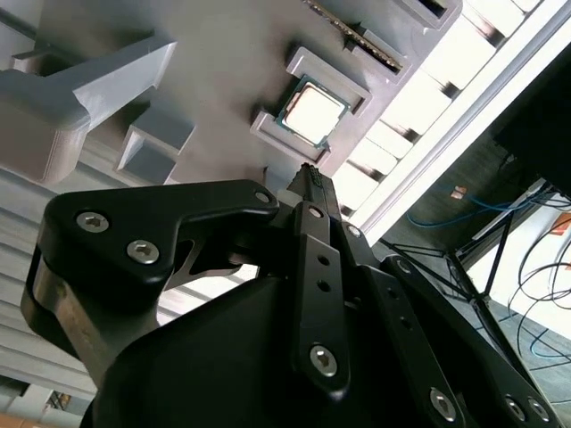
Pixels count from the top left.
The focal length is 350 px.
> How far does the spot at pixel 275,67 lie from the point of view of this shot?
[1] 15.9 cm [2] 23.2 cm
[2] 23.2 cm
> Compared with the spot at pixel 518,105, is the spot at pixel 478,204 closer to the camera?
[1] No [2] Yes
[1] No
> Is the spot at pixel 315,44 at less than 15 cm from the camera?
[1] Yes [2] No
[2] No
> What is the depth value of the spot at pixel 306,274?
[1] 27.0 cm [2] 8.7 cm [3] 15.4 cm
[2] 8.7 cm
